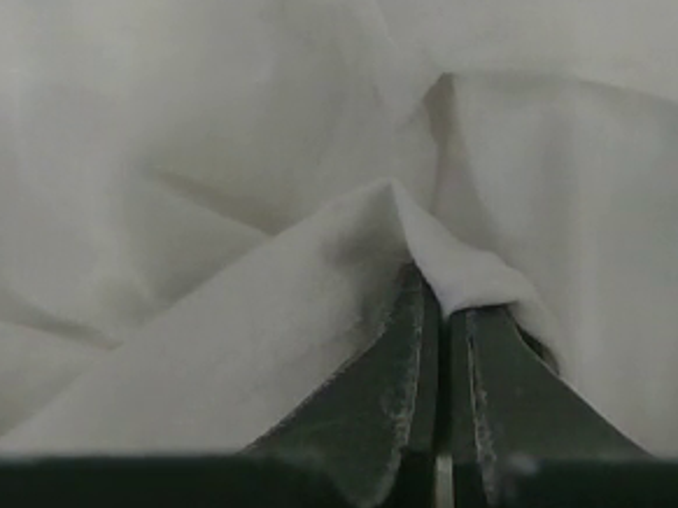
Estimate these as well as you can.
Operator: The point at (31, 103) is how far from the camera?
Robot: Roughly 20.3 centimetres.
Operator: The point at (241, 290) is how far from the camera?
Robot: Roughly 16.2 centimetres.
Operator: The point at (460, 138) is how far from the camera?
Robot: Roughly 15.1 centimetres.
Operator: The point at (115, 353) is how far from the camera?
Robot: Roughly 16.7 centimetres.
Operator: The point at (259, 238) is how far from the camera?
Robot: Roughly 17.6 centimetres.
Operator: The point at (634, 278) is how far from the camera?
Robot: Roughly 14.1 centimetres.
